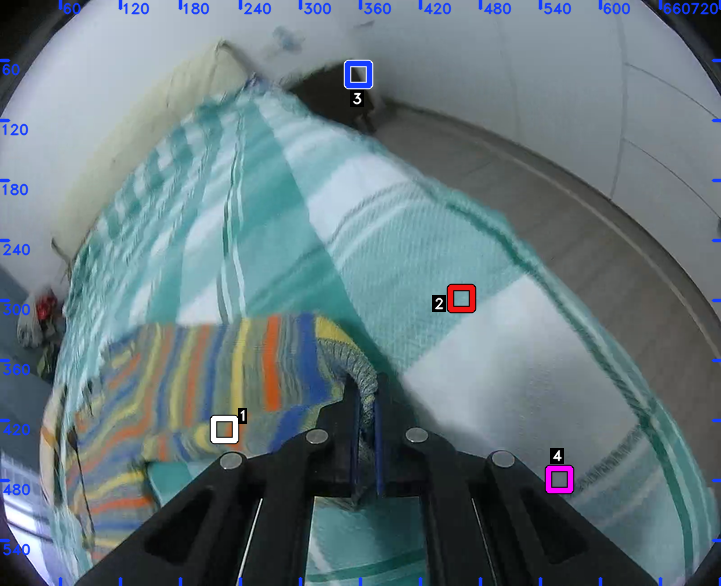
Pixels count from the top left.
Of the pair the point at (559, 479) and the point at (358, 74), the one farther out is the point at (358, 74).
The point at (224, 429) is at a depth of 12.7 centimetres.
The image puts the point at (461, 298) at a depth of 10.0 centimetres.
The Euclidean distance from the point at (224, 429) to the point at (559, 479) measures 15.5 centimetres.
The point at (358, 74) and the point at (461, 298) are 147.3 centimetres apart.
